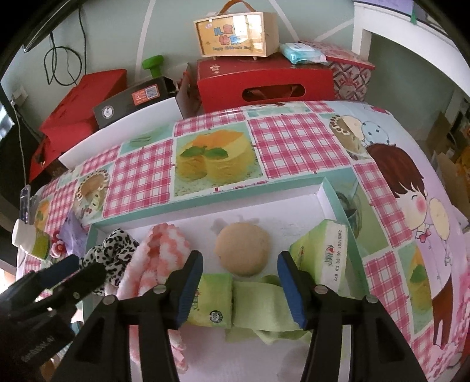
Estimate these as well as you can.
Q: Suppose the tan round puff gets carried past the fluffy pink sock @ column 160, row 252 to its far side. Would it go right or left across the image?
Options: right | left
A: left
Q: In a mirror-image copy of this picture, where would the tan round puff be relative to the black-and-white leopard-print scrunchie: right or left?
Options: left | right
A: left
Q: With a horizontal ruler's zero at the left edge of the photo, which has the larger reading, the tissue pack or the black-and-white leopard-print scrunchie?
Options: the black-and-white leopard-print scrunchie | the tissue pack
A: the tissue pack
